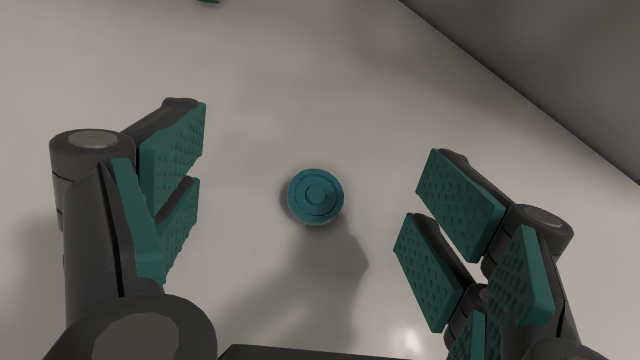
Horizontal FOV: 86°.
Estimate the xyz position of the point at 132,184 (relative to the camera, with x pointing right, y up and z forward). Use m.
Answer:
(-0.035, -0.001, 0.064)

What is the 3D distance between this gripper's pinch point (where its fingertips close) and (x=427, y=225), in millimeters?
48

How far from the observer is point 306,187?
0.180 metres

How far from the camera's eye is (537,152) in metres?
0.235

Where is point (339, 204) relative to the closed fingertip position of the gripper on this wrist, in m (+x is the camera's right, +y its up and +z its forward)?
(0.013, -0.006, 0.049)

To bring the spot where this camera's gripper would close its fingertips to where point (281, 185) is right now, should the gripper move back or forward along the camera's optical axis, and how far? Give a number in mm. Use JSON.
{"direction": "forward", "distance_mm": 55}

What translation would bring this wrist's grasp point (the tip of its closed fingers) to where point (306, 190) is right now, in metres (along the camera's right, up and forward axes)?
(-0.004, 0.001, 0.049)

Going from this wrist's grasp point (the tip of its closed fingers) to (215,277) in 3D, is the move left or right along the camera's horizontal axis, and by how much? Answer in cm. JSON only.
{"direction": "left", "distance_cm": 4.5}

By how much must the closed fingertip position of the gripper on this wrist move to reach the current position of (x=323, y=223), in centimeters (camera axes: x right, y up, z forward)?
(0.5, -1.6, 4.8)

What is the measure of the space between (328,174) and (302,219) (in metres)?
0.029

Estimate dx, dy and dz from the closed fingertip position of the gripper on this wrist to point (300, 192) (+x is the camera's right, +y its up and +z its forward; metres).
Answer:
(-0.007, 0.000, 0.049)

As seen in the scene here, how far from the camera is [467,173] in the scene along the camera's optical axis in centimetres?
11.3

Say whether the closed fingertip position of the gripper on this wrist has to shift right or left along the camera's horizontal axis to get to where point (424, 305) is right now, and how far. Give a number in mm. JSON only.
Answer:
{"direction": "right", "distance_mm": 40}

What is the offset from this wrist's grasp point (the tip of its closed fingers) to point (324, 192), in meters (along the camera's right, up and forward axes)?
(0.005, 0.000, 0.050)

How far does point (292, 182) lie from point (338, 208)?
0.090ft

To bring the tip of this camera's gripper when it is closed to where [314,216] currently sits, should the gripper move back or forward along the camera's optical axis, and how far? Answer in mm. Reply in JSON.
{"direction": "forward", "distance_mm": 44}

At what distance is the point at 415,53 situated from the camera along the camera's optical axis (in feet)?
0.816

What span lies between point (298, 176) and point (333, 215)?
1.08 inches

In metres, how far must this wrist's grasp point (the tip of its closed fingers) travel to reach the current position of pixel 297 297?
0.060

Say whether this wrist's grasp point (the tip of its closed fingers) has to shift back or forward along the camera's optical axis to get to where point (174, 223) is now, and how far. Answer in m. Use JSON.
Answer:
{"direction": "back", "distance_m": 0.020}
